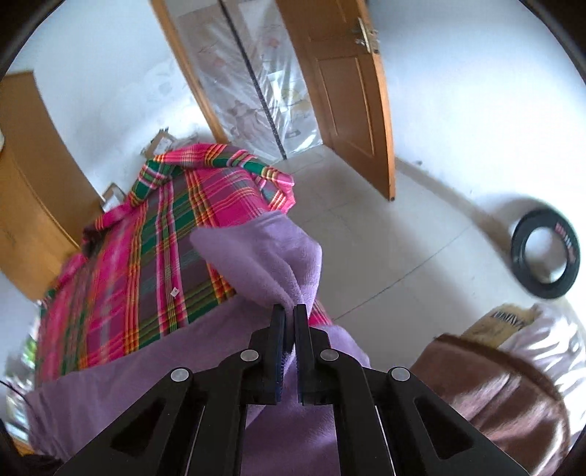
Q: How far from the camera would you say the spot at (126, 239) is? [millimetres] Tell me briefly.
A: Maybe 369mm.
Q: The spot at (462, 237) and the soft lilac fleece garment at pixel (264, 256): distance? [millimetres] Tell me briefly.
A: ~1133mm
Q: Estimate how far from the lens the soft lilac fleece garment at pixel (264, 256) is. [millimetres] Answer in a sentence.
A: The soft lilac fleece garment at pixel (264, 256) sits about 155mm away.
